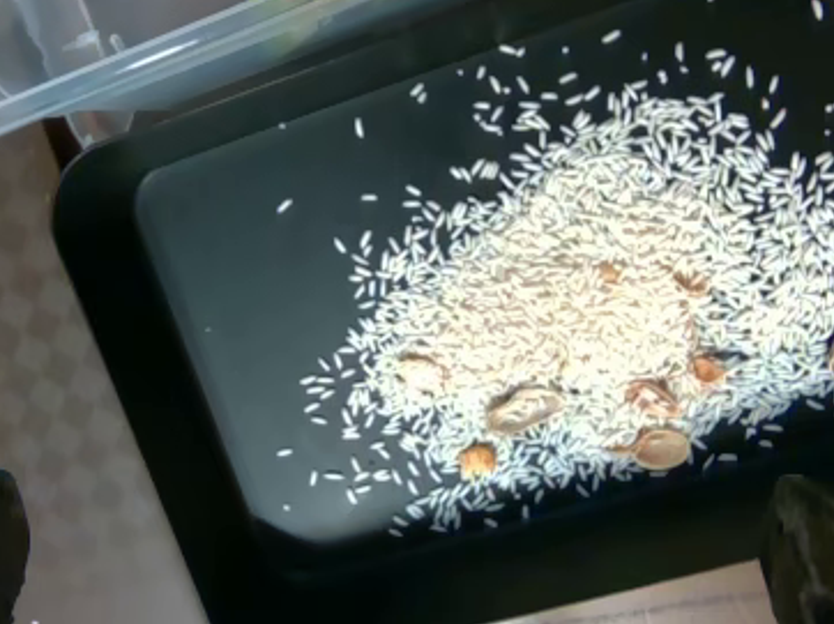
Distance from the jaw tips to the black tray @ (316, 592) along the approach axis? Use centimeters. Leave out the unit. 13.6
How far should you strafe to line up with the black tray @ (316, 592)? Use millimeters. left by 27
